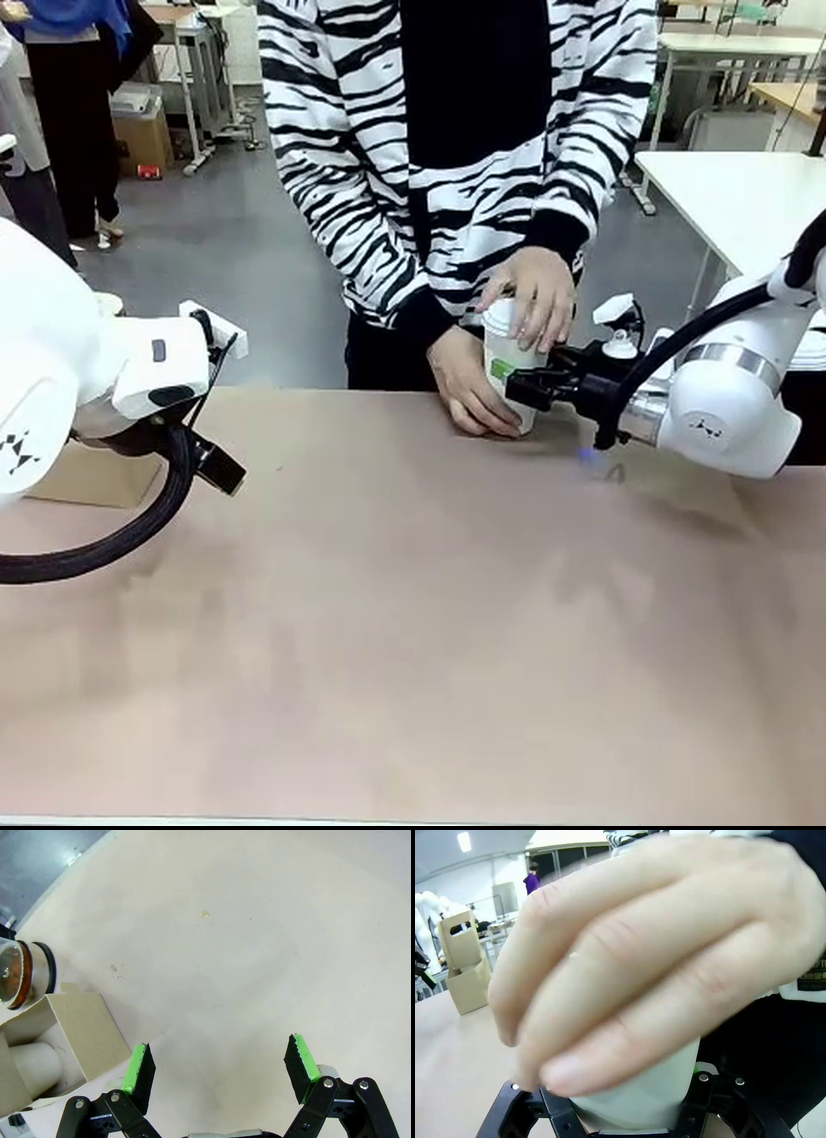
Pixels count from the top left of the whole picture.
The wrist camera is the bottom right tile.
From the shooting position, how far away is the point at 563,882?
7.2 cm

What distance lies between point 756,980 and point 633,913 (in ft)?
0.145

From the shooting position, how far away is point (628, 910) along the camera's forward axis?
6.8cm

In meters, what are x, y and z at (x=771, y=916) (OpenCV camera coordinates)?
(0.053, -0.026, 0.068)

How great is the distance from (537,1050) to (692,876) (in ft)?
0.260

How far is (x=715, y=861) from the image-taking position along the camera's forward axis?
0.234 ft

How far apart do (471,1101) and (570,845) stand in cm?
698.3

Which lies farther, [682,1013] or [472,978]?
[472,978]

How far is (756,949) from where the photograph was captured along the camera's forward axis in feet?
0.216

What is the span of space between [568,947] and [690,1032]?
1.92 inches

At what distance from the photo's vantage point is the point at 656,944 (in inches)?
2.61

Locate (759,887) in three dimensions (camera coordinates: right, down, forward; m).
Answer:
(0.050, -0.037, 0.068)

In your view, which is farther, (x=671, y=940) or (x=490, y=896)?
(x=490, y=896)

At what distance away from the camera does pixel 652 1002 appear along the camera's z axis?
2.73 inches

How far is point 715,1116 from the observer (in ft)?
0.606

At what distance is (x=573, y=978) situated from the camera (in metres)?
0.069

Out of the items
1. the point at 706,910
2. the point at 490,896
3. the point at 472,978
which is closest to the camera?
the point at 706,910

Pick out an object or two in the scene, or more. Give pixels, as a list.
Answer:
- carrier (463, 967)
- cup (639, 1090)
